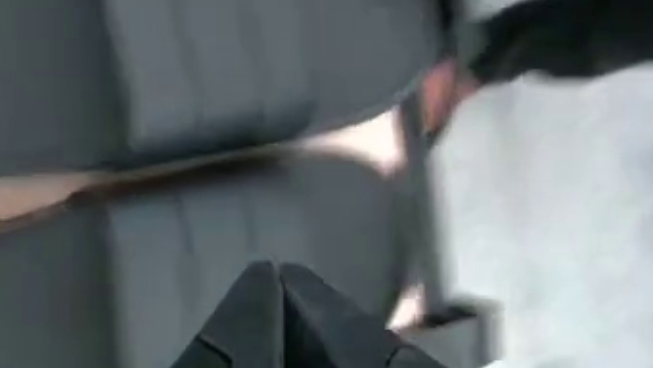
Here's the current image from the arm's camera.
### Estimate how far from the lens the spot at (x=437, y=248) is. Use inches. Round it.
Approximately 11 inches

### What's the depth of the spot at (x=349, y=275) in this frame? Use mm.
Approximately 230 millimeters

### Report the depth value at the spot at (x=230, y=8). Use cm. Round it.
Approximately 20 centimeters

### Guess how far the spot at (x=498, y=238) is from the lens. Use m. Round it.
Approximately 1.23 meters

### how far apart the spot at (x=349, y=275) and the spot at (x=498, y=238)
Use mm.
Approximately 1049 millimeters

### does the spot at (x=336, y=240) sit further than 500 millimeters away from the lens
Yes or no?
No

